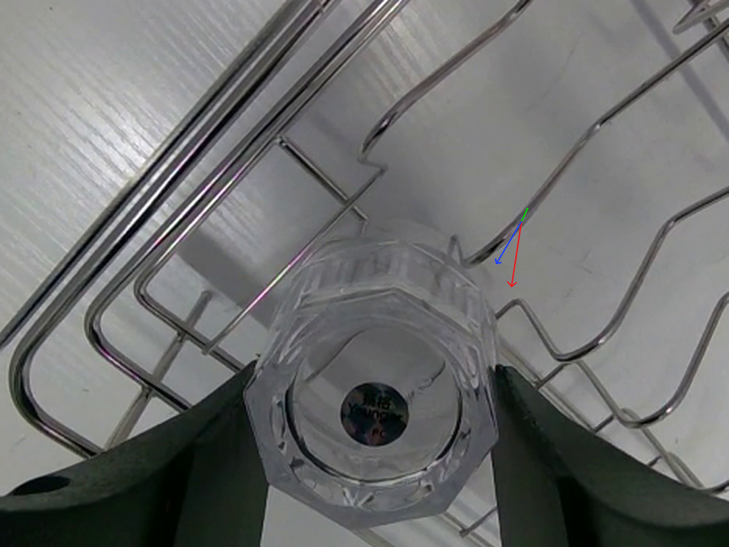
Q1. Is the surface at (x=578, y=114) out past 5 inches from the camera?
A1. Yep

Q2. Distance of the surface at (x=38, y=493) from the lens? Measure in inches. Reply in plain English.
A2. The surface at (x=38, y=493) sits about 2.9 inches away.

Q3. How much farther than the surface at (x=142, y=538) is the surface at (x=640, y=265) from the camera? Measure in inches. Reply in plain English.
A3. Depth difference is 5.8 inches.

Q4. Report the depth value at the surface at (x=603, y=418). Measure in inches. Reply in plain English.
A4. Somewhere near 9.4 inches.

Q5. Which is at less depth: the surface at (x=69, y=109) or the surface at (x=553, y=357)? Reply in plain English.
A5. Closer: the surface at (x=69, y=109)

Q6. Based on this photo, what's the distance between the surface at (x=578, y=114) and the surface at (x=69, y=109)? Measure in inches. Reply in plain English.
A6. Around 6.2 inches.

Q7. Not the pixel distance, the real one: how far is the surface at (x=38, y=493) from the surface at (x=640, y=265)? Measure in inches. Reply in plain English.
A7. I get 8.0 inches.

